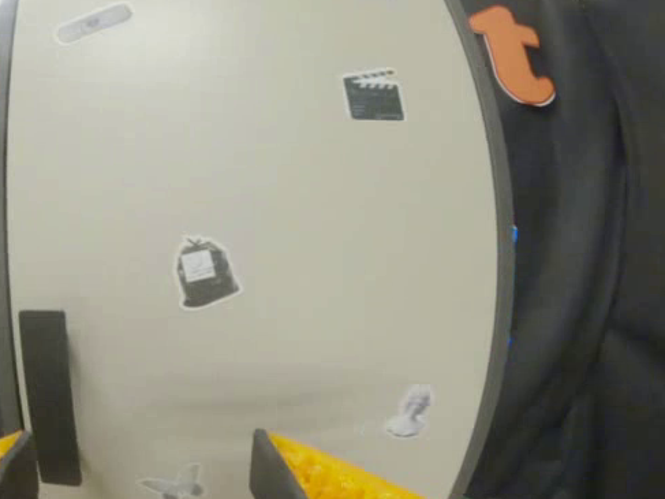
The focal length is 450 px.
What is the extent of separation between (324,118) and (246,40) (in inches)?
3.18

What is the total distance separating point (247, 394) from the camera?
0.270 meters

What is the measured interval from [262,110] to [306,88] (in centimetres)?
3.6

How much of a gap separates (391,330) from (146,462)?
0.633ft

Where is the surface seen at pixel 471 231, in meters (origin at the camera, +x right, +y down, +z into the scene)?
(0.102, -0.014, 0.312)

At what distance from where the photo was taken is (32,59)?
0.759 feet

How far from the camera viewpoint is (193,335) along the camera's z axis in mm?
260

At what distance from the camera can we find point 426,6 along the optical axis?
0.313 meters

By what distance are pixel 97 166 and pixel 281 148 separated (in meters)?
0.117

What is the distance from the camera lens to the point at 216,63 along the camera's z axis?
266 mm

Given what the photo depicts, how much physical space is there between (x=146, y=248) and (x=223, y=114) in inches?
4.29

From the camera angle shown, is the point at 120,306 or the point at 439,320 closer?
the point at 120,306

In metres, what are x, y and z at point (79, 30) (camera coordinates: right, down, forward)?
(-0.158, -0.181, 0.241)

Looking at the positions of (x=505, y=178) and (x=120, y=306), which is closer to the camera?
(x=120, y=306)

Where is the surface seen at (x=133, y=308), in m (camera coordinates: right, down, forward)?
(-0.119, 0.042, 0.250)

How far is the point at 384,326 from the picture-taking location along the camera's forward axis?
29.4 centimetres

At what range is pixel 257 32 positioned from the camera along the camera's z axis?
274 mm

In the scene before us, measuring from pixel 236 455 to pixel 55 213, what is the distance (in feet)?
0.726

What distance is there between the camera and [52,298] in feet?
0.772

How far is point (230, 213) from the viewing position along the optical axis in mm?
266
